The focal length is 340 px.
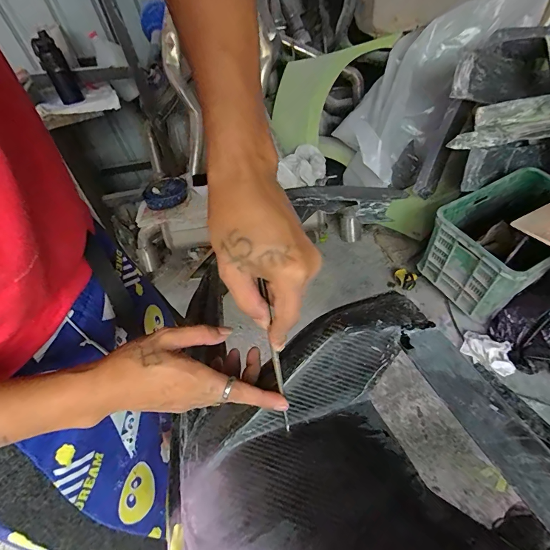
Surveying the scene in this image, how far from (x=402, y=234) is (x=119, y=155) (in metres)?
1.914

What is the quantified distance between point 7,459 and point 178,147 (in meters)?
2.051

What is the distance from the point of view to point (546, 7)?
1.488 m

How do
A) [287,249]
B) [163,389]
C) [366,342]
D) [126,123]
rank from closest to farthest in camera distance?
[287,249], [163,389], [366,342], [126,123]

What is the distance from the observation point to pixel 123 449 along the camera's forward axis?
1.470ft

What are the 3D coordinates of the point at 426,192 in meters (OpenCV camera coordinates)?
(0.674, -0.368, 1.502)

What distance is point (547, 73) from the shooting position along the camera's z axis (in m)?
1.349

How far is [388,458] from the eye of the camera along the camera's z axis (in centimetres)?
30.5

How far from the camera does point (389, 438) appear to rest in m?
0.315

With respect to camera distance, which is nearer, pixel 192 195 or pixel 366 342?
pixel 366 342

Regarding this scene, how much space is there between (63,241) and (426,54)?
1.987m

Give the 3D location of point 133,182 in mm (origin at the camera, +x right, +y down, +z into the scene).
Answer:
(-988, -641, 2355)

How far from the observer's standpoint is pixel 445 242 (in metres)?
1.221

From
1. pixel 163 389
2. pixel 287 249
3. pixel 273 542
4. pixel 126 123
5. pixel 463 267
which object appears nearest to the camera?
pixel 287 249

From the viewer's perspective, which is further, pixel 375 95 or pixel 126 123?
pixel 126 123

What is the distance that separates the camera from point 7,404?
0.265 metres

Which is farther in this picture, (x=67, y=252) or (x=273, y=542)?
(x=67, y=252)

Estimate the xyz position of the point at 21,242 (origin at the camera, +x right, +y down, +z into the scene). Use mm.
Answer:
(-186, -24, 248)

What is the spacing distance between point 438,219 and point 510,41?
2.637 feet

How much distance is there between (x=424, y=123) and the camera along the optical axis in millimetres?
1663

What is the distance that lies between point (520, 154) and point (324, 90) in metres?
1.134

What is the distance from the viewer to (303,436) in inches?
12.53

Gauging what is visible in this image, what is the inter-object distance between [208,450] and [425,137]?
1785 mm
